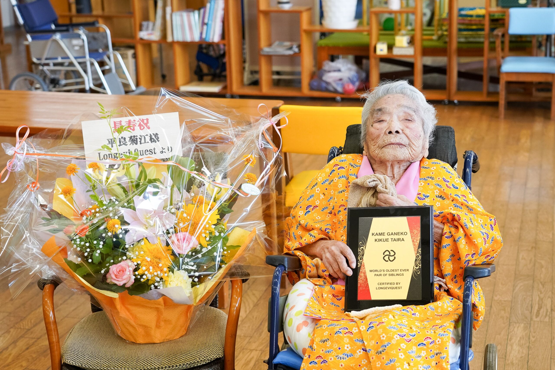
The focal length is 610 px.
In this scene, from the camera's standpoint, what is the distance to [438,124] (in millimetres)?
5352

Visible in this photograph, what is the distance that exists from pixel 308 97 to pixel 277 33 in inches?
31.8

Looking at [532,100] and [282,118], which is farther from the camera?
[532,100]

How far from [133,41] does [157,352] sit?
551 centimetres

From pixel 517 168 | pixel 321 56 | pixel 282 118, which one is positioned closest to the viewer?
pixel 282 118

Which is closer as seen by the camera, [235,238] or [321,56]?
[235,238]

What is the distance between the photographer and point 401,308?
1.68 meters

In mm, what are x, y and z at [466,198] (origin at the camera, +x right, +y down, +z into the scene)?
(585, 43, 1876)

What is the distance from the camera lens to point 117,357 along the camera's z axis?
156cm

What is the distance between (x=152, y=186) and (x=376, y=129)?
0.84m

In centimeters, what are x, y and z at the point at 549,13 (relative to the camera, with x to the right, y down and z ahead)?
(240, -151, 534)

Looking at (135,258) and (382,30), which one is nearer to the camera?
(135,258)

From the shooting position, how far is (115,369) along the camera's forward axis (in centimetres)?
154

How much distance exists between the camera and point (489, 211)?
12.1ft

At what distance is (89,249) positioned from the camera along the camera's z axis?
1.41 m

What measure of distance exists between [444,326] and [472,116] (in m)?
4.42

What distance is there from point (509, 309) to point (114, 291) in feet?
6.27

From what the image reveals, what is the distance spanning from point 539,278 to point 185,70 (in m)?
4.73

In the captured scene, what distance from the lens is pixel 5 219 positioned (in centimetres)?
148

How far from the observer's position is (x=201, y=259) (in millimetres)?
1459

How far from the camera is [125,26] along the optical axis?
7375 mm

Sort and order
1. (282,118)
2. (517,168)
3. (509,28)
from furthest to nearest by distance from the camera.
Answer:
(509,28), (517,168), (282,118)

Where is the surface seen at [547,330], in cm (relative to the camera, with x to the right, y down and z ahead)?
(112, 60, 250)
